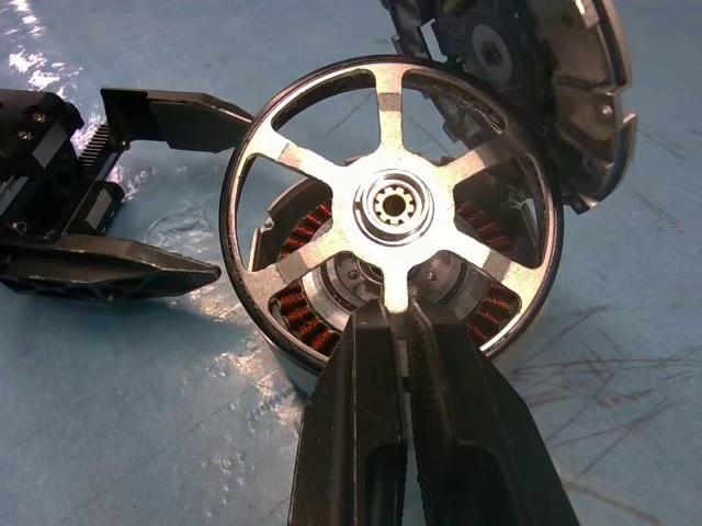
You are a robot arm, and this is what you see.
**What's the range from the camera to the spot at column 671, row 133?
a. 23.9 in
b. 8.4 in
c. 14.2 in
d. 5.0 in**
b

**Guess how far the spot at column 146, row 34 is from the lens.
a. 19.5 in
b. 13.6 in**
b

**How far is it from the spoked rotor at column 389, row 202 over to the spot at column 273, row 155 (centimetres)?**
2.8 cm.

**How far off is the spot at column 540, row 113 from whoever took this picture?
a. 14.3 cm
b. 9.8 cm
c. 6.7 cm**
b

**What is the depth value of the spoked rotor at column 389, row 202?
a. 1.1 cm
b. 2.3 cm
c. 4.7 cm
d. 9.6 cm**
d

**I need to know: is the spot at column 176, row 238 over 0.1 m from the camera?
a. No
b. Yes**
b

